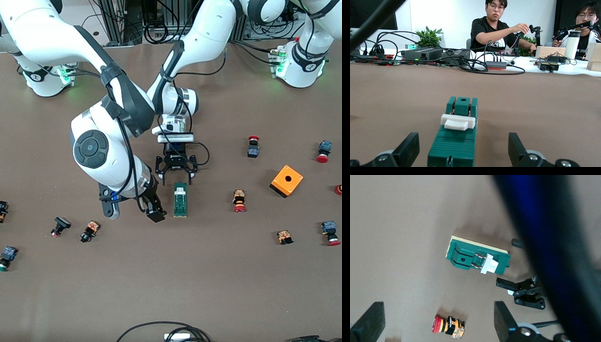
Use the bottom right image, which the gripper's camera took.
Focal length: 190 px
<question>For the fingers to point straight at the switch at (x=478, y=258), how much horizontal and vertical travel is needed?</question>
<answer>right 6.4 cm, up 0.1 cm</answer>
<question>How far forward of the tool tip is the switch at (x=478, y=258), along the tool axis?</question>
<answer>19.2 cm</answer>
